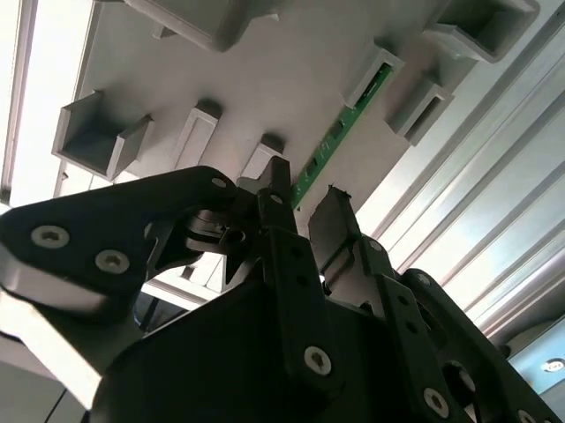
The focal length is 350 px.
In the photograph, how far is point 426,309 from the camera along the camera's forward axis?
11.1 centimetres

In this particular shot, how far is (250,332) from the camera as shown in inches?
2.88

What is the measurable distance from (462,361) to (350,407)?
4.8cm

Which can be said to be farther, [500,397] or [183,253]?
[183,253]

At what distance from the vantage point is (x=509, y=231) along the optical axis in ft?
0.893

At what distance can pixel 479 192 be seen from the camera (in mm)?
257

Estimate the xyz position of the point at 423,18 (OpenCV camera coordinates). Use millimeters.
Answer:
(81, -109, 197)

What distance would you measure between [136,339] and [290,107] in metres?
0.184

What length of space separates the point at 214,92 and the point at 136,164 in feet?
0.264

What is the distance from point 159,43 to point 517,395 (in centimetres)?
23.3

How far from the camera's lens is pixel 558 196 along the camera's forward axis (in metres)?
0.254

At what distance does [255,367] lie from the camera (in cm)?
6.7

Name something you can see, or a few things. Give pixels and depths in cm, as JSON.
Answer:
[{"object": "ram", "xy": [340, 132], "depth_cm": 21.5}]

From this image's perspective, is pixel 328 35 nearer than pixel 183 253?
No

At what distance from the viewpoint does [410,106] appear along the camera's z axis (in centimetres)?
20.9

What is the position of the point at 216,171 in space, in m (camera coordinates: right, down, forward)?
(-0.022, -0.013, 0.120)

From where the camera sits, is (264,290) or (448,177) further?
(448,177)

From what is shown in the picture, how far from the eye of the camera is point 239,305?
0.078 m
